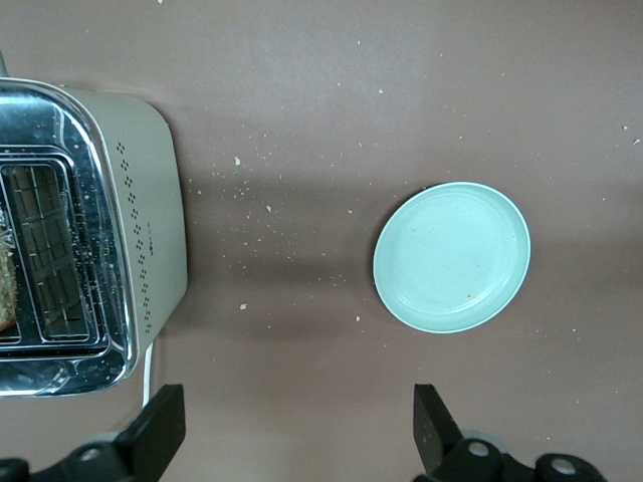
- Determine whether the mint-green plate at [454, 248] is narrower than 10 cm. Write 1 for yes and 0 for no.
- 0
